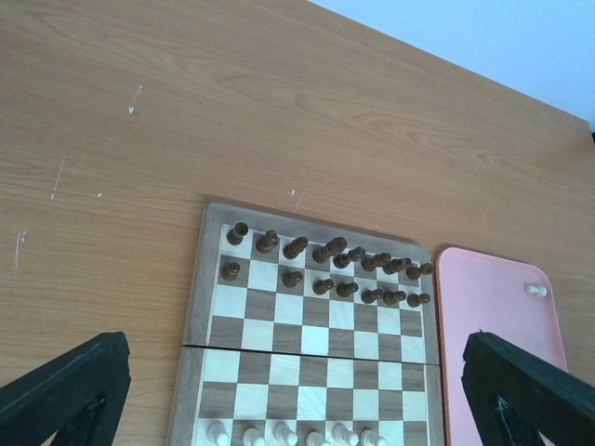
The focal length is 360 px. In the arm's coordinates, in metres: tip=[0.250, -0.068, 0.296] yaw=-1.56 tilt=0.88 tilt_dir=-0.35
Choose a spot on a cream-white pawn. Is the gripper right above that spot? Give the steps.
Cream-white pawn: at (216, 431)
Spot straight below the gripper: (182, 361)
Gap right in the picture ≈ 0.032 m
Gap up in the picture ≈ -0.056 m
Picture right, in the arm's axes = (cos(yaw), sin(yaw)) = (cos(-1.56), sin(-1.56)) = (0.011, -1.000)
Picture up, in the arm's axes = (-sin(yaw), cos(yaw)) = (1.000, 0.011)
Move = gap right · picture right + gap up · picture up = 0.032 · (0.011, -1.000) + (-0.056) · (1.000, 0.011) = (-0.056, -0.033) m
New position = tip + move = (0.250, -0.068) + (-0.056, -0.033) = (0.194, -0.101) m
Distance to move = √((-0.056)² + (-0.033)²) = 0.065 m
Lined up (within 0.02 m)? 0.065 ≥ 0.02, so no
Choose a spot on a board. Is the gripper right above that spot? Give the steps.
Board: at (248, 316)
Spot straight below the gripper: (182, 361)
Gap right in the picture ≈ 0.057 m
Gap up in the picture ≈ 0.042 m
Picture right, in the arm's axes = (cos(yaw), sin(yaw)) = (cos(-1.56), sin(-1.56)) = (0.011, -1.000)
Picture up, in the arm's axes = (-sin(yaw), cos(yaw)) = (1.000, 0.011)
Move = gap right · picture right + gap up · picture up = 0.057 · (0.011, -1.000) + 0.042 · (1.000, 0.011) = (0.043, -0.057) m
New position = tip + move = (0.250, -0.068) + (0.043, -0.057) = (0.293, -0.125) m
Distance to move = √(0.043² + (-0.057)²) = 0.071 m
Lined up (within 0.02 m)? 0.071 ≥ 0.02, so no
